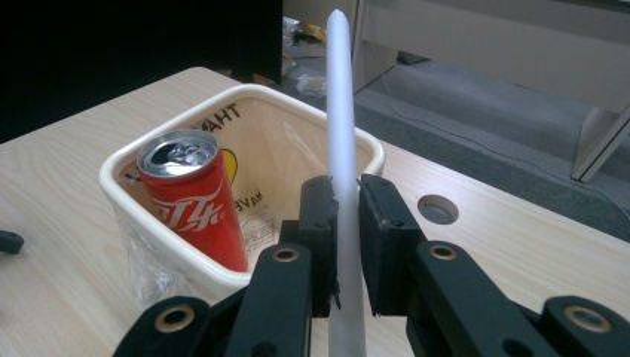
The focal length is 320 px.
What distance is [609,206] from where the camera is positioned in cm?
131.6

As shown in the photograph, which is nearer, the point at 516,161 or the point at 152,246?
the point at 152,246

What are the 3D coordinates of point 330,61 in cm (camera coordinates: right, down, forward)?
(0.7, -5.0, 13.9)

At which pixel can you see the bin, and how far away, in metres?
(245,101), 0.299 metres

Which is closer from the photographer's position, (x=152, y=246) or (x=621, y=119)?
(x=152, y=246)

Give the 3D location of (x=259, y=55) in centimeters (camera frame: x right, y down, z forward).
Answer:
(-27.3, -60.6, 159.6)

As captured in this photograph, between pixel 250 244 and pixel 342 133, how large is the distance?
0.849 ft

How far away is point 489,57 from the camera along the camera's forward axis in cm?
136.5

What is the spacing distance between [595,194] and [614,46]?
1.949 feet

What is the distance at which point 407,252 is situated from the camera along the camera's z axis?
0.244 ft

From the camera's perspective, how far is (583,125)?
1716 mm

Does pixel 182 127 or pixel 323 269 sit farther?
pixel 182 127

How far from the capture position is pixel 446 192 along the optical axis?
1.373 feet

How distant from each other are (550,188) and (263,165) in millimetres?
1489

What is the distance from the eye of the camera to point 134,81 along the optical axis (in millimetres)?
1126

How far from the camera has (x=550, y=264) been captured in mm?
345

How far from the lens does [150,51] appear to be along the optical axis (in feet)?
3.720

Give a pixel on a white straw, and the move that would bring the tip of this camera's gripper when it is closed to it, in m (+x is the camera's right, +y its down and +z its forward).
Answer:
[342,134], offset (0.001, -0.021, -0.002)

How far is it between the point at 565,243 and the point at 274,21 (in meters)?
1.440
